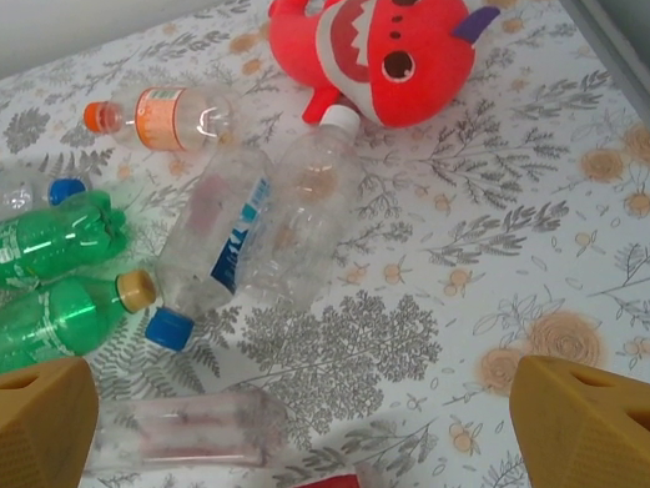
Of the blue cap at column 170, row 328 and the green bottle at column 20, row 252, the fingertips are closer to the blue cap.
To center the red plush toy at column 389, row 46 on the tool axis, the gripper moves 6.5 cm right and 1.5 cm up.
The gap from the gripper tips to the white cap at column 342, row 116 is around 31.7 cm.
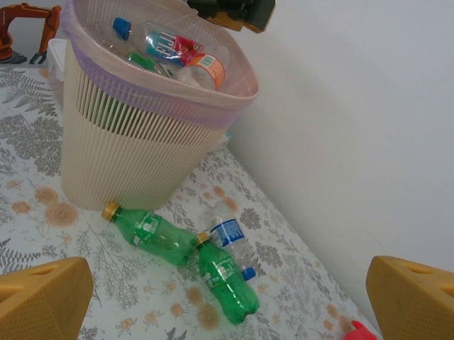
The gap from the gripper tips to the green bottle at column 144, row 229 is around 37.7 cm.
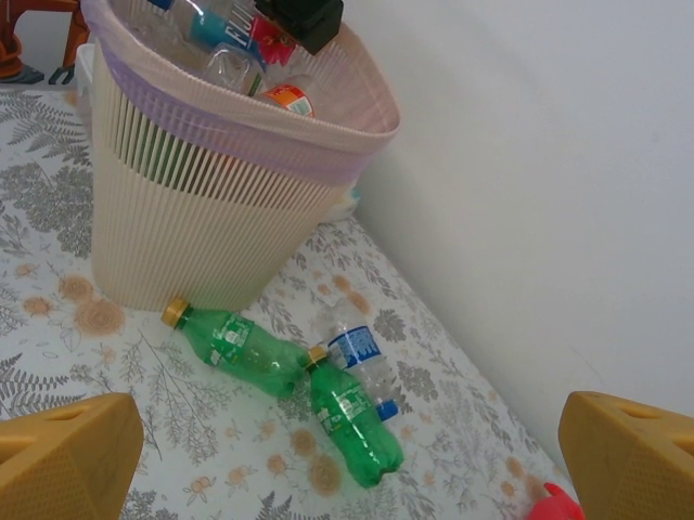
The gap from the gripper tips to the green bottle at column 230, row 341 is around 36.8 cm.
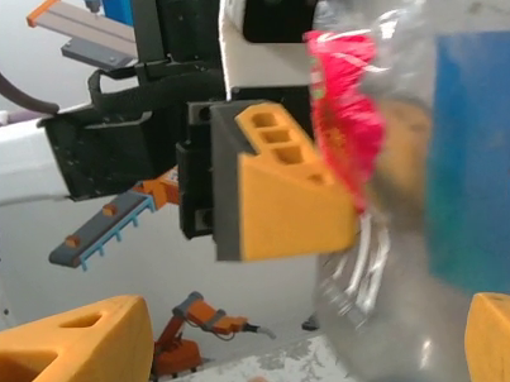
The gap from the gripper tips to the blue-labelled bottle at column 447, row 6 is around 7.1 cm.
